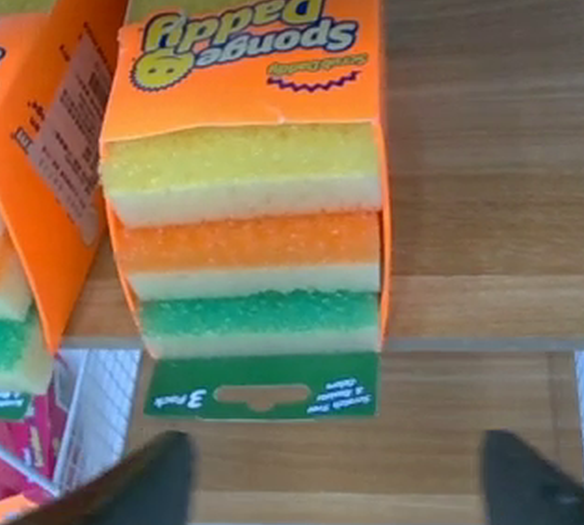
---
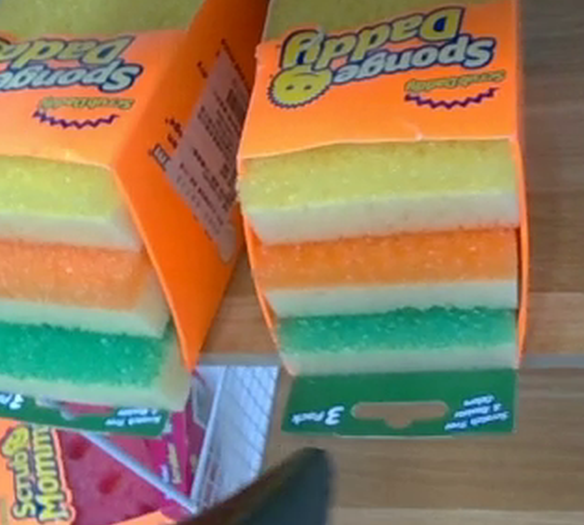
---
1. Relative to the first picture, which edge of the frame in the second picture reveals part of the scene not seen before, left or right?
Left
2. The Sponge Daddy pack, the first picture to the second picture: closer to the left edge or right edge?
Right edge
